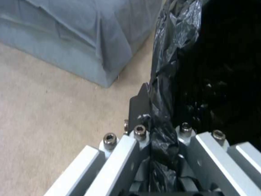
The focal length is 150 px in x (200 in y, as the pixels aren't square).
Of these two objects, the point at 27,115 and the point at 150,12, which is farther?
the point at 150,12

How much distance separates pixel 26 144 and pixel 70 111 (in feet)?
0.593

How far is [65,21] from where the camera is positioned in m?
0.591

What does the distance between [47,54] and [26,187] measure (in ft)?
1.809

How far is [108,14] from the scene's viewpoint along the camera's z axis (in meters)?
0.536

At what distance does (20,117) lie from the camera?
65.9 centimetres

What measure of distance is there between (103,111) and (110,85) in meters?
0.130

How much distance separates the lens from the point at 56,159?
531 mm

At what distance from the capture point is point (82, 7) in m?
0.556

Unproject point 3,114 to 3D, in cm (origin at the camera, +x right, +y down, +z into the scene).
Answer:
(-56.4, 5.5, 67.3)

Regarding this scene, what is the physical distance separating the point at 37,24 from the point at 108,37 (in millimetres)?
380

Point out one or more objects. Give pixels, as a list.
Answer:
- bin (229, 70)

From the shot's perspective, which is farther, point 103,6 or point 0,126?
point 0,126

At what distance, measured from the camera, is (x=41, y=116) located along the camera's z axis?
0.654m

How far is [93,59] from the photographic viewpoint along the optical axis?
0.657 m

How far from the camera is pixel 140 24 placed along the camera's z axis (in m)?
0.738

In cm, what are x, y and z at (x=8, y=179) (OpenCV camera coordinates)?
(-40.1, 20.0, 50.1)

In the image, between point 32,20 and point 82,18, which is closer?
point 82,18
